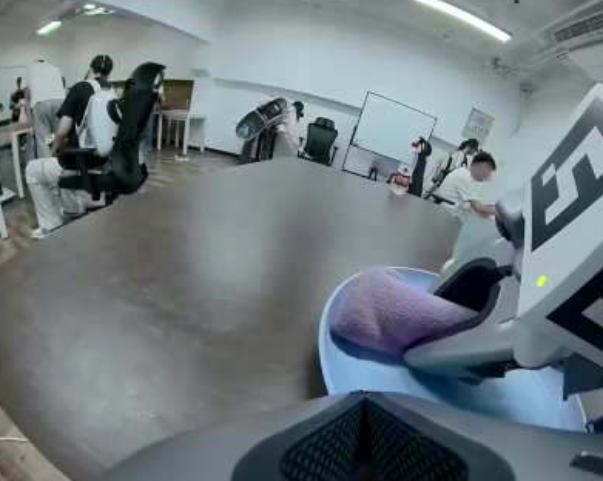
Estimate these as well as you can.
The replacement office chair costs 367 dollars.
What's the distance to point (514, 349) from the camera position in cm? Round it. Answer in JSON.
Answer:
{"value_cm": 7}
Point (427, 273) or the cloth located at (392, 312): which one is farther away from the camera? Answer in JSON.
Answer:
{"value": "point (427, 273)"}
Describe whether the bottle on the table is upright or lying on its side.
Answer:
Standing upright
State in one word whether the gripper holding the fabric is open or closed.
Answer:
Closed
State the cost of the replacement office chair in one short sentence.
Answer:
The replacement office chair costs 367 dollars.
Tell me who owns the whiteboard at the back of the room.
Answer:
Can't tell from the photo
